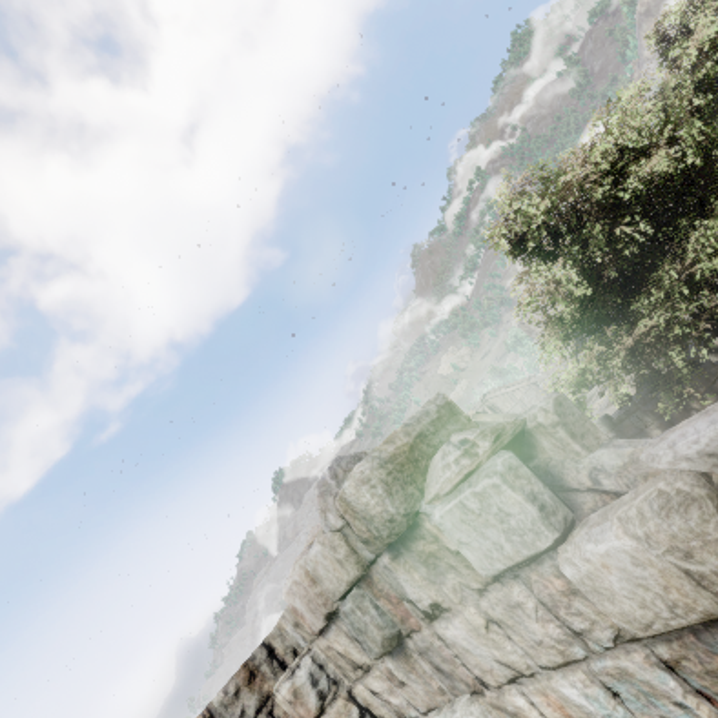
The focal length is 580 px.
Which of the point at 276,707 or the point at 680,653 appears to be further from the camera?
the point at 276,707

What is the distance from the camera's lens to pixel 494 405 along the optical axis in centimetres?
6717

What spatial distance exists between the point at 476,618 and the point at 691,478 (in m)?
1.49

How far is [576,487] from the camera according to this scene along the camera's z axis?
2.50m

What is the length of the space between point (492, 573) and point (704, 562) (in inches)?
37.1

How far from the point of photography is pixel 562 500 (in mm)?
2392

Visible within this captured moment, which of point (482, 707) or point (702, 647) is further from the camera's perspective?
point (482, 707)

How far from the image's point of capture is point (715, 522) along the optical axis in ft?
5.96

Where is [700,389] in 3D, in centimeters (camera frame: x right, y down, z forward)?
(693, 54, 1191)

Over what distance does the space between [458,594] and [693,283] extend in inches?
423

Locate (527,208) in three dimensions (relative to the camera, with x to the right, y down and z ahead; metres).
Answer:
(3.34, -3.02, 11.29)

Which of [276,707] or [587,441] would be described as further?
[276,707]

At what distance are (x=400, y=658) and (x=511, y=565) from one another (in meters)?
1.73

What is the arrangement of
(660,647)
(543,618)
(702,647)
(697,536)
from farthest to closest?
(543,618) → (660,647) → (702,647) → (697,536)

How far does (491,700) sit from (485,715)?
0.14 m

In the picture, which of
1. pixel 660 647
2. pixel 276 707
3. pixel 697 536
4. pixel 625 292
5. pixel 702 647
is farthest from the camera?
pixel 625 292

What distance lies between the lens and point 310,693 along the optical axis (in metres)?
4.59

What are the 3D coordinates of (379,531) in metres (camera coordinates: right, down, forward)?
(0.11, 0.84, 3.00)

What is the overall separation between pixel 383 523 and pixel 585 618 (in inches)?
38.0

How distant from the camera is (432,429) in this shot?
320 centimetres

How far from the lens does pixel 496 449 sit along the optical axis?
2.63 meters

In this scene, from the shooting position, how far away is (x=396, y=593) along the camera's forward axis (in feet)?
11.4

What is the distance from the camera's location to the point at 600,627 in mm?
2416
